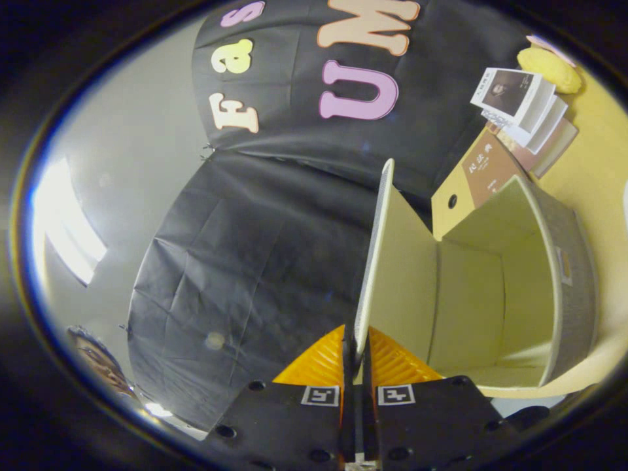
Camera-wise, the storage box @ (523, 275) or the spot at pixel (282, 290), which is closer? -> the storage box @ (523, 275)
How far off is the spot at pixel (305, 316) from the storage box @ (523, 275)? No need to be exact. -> 0.71 m
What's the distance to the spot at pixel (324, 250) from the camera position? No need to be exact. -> 0.88 m
